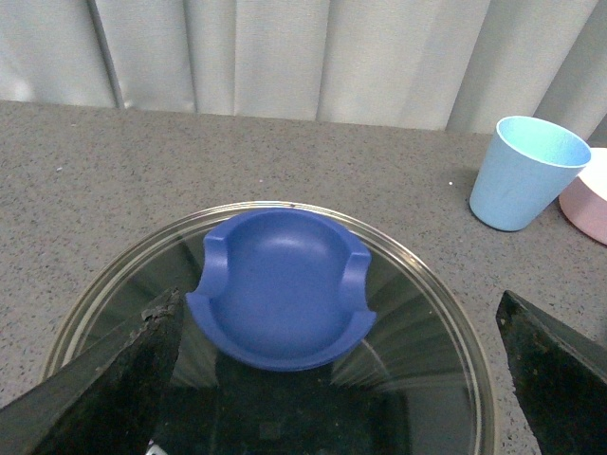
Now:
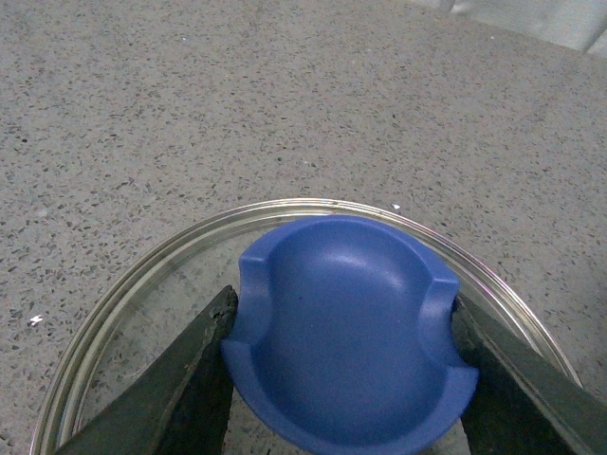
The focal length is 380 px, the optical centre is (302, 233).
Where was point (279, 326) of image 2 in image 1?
moved
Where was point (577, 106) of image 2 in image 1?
[203, 164]
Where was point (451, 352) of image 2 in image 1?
on the gripper
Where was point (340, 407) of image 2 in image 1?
moved
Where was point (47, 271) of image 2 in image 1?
out of view
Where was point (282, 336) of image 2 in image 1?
moved
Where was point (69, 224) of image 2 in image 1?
out of view
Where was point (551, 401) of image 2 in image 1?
on the gripper
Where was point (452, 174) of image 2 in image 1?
[66, 251]
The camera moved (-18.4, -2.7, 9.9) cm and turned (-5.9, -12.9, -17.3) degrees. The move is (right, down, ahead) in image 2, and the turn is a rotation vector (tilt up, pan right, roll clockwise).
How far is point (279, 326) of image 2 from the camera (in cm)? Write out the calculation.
Match in image 1: it moved, so can't triangulate
Depth by eye ~ 8.7 cm
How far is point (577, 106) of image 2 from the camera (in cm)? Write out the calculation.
Match in image 1: (203, 164)
Lens distortion: small
Corrected for the turn = (203, 164) rotated by (5.9, 12.9, 17.3) degrees = (319, 112)
Disparity in x = 319 - 577 = -258 px
Pixels from centre = 319 - 302 = 17 px
Depth = (focal length * move right - pixels from centre * move ahead) / disparity = (380 * (-18.4) - 17 * 9.9) / (-258) = (-6992 - 168.3) / (-258) = -7160.3 / (-258) = 27.8 cm
